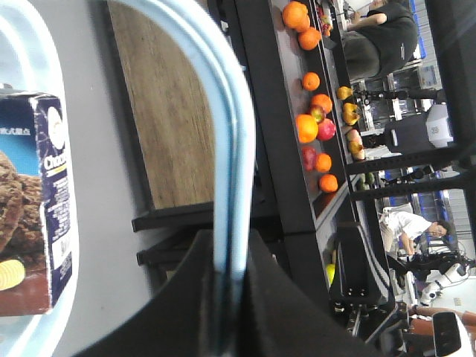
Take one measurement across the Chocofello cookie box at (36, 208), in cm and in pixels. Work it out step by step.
Physical size ≈ 12.1 cm
Edge pixels: (36, 93), (36, 314)
Size in the image = 314 - 93 = 221 px
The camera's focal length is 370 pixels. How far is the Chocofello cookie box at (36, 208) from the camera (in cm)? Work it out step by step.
Depth = focal length · physical size / size in the image = 370 · 12.1 / 221 = 20.3 cm
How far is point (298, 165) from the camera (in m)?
1.056
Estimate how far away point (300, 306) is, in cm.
7.3
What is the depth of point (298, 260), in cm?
111.1
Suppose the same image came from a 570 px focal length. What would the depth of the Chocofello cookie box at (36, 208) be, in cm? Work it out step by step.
Depth = focal length · physical size / size in the image = 570 · 12.1 / 221 = 31.2 cm
